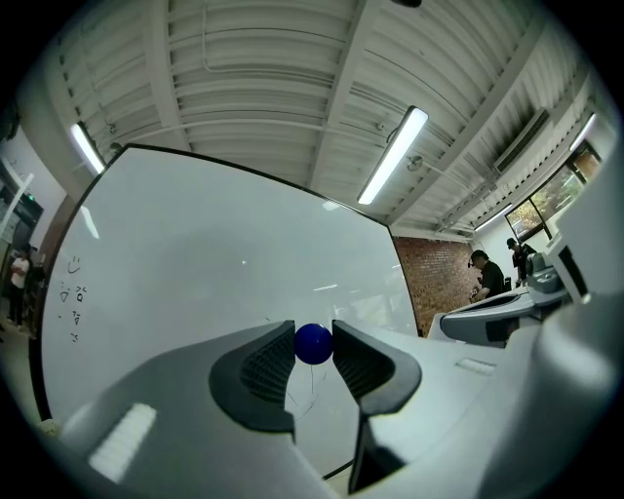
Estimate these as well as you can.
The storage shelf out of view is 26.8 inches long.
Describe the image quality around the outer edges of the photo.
The view is strongly curved by a wide-angle lens and fades to black at the corners.
Which of pixel (322, 120) and pixel (353, 351) is at the front, depth-wise?
It's pixel (353, 351).
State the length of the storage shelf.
26.8 inches
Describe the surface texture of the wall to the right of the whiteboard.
It has a reddish-brown brick texture.
Estimate how far from the lens the small blue magnet at (313, 342) is. In cm, please.
Approximately 9.2 centimeters.
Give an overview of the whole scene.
A gripper with dark jaws holds a round blue object in front of a large whiteboard. The room has a white ribbed ceiling with long lights, and a brick wall is visible behind. A few people stand in the background on both sides.
